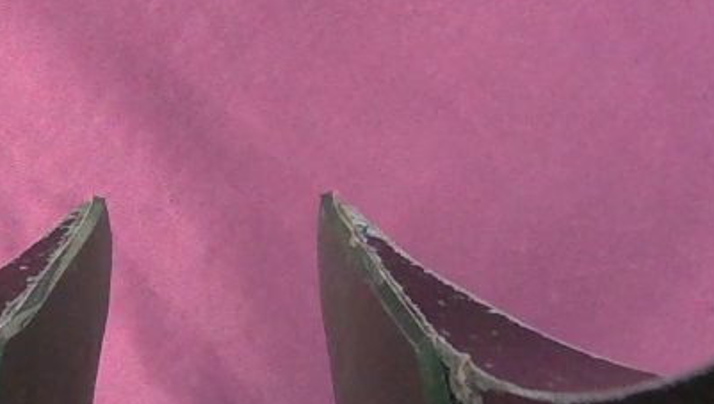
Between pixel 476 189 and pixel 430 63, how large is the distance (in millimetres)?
40

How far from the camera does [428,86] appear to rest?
0.774ft

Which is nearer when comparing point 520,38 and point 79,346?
point 79,346

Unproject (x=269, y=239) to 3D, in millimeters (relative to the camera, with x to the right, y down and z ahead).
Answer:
(-26, 11, 222)

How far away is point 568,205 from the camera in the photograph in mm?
246

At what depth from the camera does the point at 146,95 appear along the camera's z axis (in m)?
0.214

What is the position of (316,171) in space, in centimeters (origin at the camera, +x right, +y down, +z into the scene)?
(-1.3, -0.9, 22.6)

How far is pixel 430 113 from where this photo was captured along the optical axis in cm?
23.6

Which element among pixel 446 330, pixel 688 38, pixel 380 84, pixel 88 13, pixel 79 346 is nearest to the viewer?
pixel 446 330

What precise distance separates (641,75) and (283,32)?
112 mm

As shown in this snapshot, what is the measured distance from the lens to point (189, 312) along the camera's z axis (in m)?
0.216

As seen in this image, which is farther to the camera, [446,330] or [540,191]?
[540,191]

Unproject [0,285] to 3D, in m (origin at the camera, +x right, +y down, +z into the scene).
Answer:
(-0.046, 0.011, 0.095)

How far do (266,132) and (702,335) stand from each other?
0.144 m

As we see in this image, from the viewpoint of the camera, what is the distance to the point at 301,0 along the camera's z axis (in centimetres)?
22.7

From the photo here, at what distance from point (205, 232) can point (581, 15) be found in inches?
5.27

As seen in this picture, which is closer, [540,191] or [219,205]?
[219,205]

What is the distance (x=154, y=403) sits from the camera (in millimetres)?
213

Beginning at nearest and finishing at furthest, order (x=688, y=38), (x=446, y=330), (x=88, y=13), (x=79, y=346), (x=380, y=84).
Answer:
(x=446, y=330) → (x=79, y=346) → (x=88, y=13) → (x=380, y=84) → (x=688, y=38)

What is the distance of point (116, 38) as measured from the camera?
8.36 inches

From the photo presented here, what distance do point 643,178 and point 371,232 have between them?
151mm

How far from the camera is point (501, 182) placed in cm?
24.1

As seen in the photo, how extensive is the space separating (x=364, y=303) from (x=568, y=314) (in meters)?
0.153
